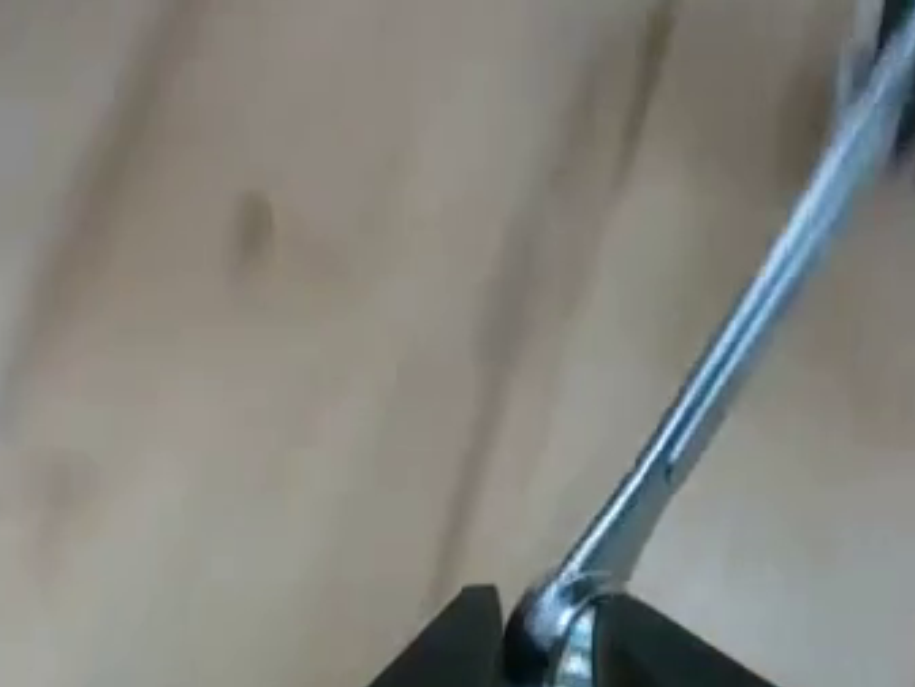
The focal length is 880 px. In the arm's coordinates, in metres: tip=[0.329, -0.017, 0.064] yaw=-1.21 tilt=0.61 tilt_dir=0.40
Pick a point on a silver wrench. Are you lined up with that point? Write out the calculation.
Silver wrench: pixel (549, 642)
Going straight down, the gripper lands at: (550, 623)
Offset right in the picture ~ 0.000 m
Offset up in the picture ~ -0.002 m
Picture right, in the arm's axes = (cos(yaw), sin(yaw)) = (cos(-1.21), sin(-1.21)) = (0.353, -0.936)
Picture up, in the arm's axes = (-sin(yaw), cos(yaw)) = (0.936, 0.353)
Move = offset right * picture right + offset up * picture up = 0.000 * (0.353, -0.936) + (-0.002) * (0.936, 0.353) = (-0.002, -0.001) m
Goal = tip + move = (0.329, -0.017) + (-0.002, -0.001) = (0.327, -0.018) m
Length of the move = sqrt((-0.002)**2 + (-0.001)**2) = 0.002 m
Lined up (within 0.02 m)? 0.002 < 0.02, so yes
